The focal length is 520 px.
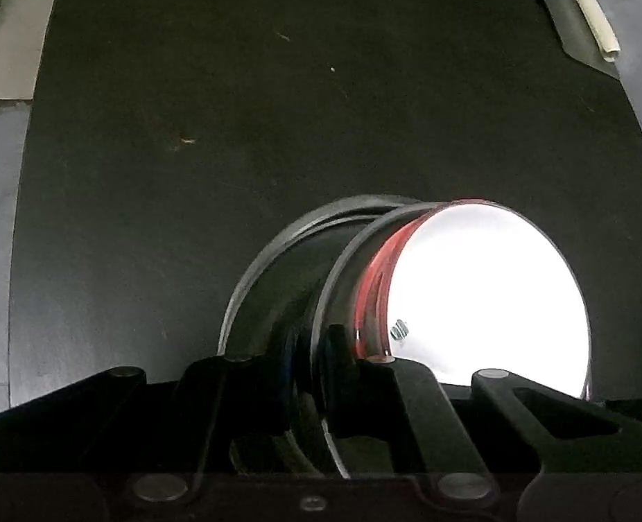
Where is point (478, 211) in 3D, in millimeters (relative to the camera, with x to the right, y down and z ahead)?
(55, -17, 177)

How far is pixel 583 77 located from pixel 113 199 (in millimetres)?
397

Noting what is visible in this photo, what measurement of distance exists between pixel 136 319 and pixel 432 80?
0.242 meters

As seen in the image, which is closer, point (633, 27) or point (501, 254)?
point (501, 254)

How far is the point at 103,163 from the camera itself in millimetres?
236

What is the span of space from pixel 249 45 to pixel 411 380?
0.250m

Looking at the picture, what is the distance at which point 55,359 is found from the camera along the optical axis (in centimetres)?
20.1

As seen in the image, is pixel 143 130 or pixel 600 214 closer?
pixel 143 130

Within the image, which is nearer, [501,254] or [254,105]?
[501,254]

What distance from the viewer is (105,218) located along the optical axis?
0.228 m

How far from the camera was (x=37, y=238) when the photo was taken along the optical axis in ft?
0.701

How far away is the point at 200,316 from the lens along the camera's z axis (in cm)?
23.0

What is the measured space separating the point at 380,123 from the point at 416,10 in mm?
121

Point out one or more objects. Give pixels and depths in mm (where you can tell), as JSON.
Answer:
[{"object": "steel plate", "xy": [266, 283]}, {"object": "upturned white bowl", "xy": [488, 290], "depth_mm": 180}, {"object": "black bench", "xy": [308, 48], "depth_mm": 302}]

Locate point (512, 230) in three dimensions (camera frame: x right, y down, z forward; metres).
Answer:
(0.070, -0.010, 0.181)

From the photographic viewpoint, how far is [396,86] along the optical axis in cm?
31.5

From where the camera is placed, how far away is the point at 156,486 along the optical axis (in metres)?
0.059

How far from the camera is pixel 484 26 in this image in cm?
37.3
